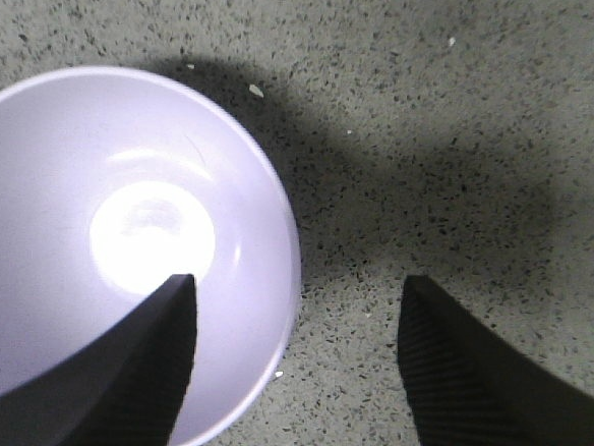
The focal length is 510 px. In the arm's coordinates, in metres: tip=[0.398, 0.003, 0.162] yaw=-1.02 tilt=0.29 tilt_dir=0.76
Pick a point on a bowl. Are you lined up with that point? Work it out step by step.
Bowl: pixel (120, 181)
Spot straight below the gripper: (313, 231)
Gap right in the image ~ -0.082 m
Gap up in the image ~ 0.021 m
Image right, in the arm's axes = (cos(yaw), sin(yaw)) = (cos(-1.02), sin(-1.02)) = (0.523, -0.852)
Image up, in the arm's axes = (-sin(yaw), cos(yaw)) = (0.852, 0.523)
Move = gap right * image right + gap up * image up = -0.082 * (0.523, -0.852) + 0.021 * (0.852, 0.523) = (-0.025, 0.081) m
Target = tip + move = (0.398, 0.003) + (-0.025, 0.081) = (0.373, 0.084) m
Distance to move = sqrt((-0.025)**2 + 0.081**2) = 0.085 m
Lined up (within 0.02 m)? 0.085 >= 0.02, so no
